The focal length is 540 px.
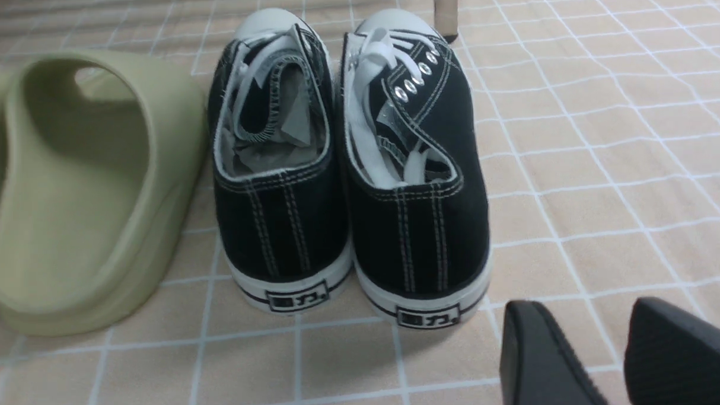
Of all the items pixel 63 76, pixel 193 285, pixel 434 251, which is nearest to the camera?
pixel 434 251

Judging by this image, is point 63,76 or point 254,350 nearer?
point 254,350

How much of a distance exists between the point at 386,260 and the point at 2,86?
0.287 metres

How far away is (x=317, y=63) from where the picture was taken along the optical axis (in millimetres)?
291

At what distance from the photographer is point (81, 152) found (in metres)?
0.365

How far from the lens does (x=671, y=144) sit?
34.4cm

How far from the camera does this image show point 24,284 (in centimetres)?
27.8

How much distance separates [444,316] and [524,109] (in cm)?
20.1

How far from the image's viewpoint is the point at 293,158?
306 millimetres

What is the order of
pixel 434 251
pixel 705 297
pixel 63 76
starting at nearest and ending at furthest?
pixel 434 251 → pixel 705 297 → pixel 63 76

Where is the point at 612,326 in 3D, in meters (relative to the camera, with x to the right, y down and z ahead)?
(0.119, 0.059, 0.251)

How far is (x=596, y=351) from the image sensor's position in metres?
0.242

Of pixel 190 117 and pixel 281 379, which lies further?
pixel 190 117

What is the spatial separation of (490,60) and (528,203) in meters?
0.174

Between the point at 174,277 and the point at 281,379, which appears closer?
the point at 281,379

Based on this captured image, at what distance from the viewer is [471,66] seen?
0.442 meters

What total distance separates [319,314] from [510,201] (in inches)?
5.26

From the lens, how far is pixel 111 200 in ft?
1.090

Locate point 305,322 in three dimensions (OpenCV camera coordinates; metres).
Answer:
(-0.027, 0.061, 0.271)

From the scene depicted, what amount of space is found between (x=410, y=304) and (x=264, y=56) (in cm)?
15.2

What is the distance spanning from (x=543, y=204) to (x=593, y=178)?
0.134 feet

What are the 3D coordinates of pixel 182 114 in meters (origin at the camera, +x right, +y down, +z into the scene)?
(-0.116, -0.057, 0.356)

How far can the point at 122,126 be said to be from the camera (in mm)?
390
